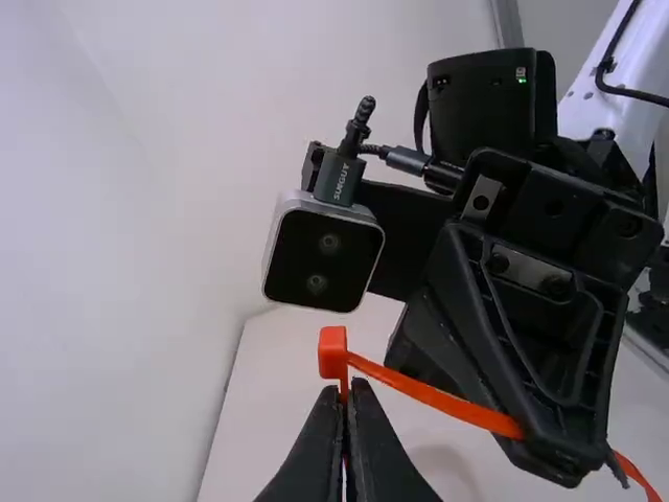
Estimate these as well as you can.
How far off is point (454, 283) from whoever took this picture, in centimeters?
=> 13.3
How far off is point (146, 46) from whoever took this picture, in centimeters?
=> 79.2
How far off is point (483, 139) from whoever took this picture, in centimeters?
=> 20.9
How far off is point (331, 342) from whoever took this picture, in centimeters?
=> 8.1
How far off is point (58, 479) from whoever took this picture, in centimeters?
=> 43.9
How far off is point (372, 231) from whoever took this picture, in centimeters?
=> 15.9
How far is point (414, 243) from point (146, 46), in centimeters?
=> 84.5
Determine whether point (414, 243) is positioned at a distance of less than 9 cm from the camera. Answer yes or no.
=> No
